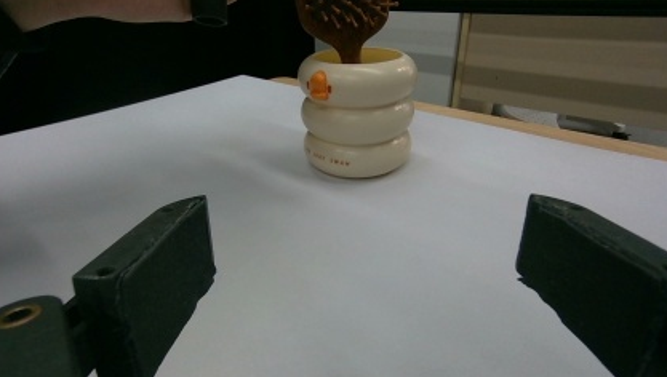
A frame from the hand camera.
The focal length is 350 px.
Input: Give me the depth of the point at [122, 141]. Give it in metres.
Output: Approximately 0.41 m.
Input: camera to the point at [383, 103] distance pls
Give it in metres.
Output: Approximately 0.28 m.
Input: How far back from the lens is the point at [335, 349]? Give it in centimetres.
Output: Approximately 17 cm.
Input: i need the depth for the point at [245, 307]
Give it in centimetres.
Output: Approximately 20 cm.
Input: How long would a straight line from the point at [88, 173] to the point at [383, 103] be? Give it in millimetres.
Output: Approximately 295 mm.
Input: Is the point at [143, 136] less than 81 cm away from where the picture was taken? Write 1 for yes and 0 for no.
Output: 1
